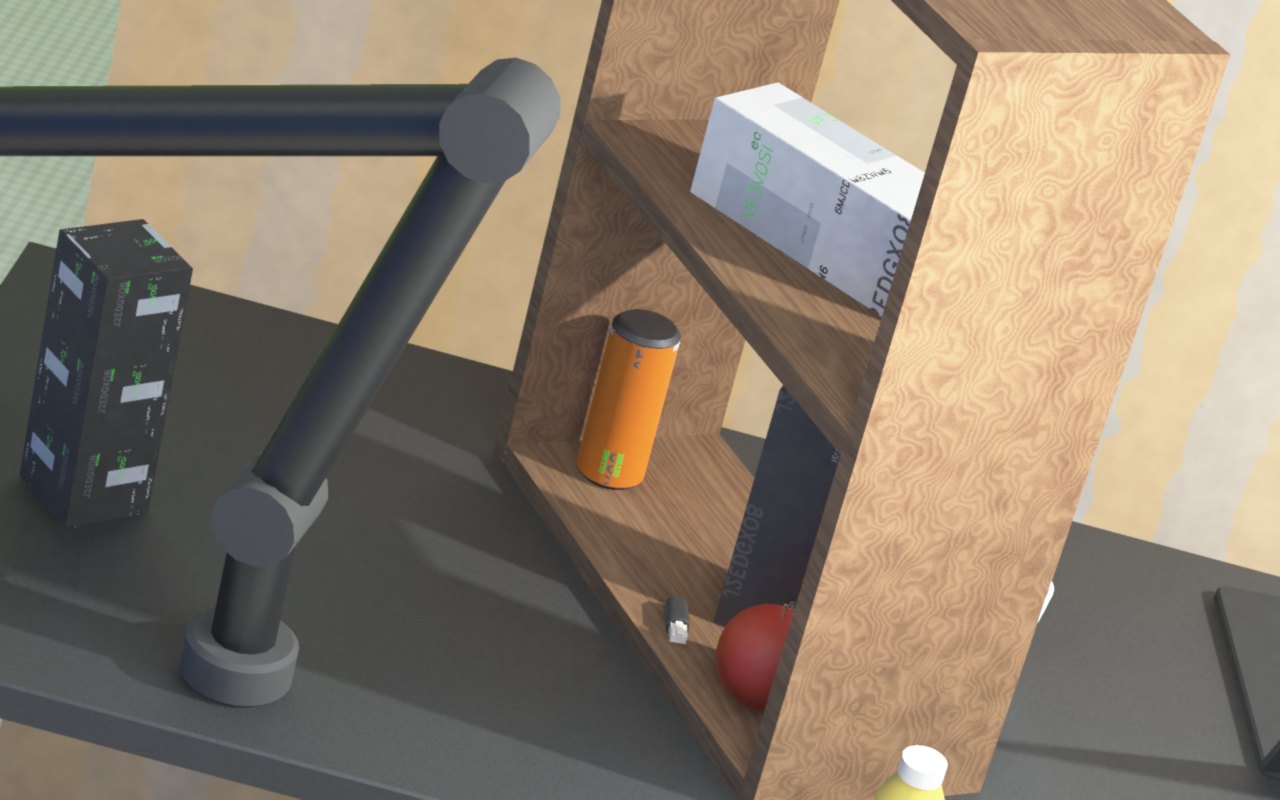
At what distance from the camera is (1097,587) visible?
2770 mm

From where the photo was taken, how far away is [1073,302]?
2.269 meters

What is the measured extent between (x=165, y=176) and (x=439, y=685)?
81.4cm

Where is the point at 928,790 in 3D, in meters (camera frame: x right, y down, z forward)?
(0.188, 0.255, 2.309)

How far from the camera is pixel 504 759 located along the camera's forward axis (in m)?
2.399

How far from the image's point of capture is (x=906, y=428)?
2.267 m

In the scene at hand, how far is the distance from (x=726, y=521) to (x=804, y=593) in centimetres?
37.1

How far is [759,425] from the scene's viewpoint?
314.9 centimetres

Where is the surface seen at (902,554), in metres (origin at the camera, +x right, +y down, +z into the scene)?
(0.173, 0.102, 2.329)

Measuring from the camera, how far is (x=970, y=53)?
2.129m

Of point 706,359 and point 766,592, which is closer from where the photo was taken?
point 766,592

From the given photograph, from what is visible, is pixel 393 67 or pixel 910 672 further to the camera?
pixel 393 67

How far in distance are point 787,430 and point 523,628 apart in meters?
0.242

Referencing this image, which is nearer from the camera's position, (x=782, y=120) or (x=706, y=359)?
(x=782, y=120)

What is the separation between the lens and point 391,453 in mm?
2705

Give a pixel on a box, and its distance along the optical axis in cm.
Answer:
(809, 188), 243.9 cm

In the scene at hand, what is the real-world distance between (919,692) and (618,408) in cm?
37.6

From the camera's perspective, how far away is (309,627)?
2.481m
